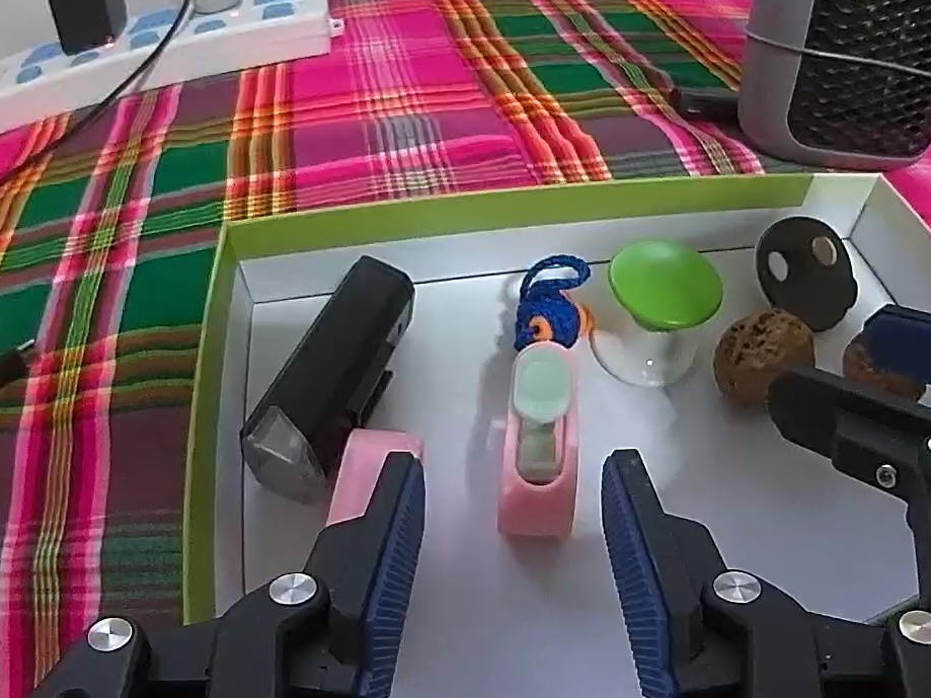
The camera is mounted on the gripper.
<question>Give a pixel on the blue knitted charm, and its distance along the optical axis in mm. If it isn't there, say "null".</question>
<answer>(548, 301), 176mm</answer>
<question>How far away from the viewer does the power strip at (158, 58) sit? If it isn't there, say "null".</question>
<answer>Approximately 288mm.</answer>
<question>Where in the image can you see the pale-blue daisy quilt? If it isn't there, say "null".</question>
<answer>null</answer>
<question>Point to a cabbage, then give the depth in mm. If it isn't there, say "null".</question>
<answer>null</answer>
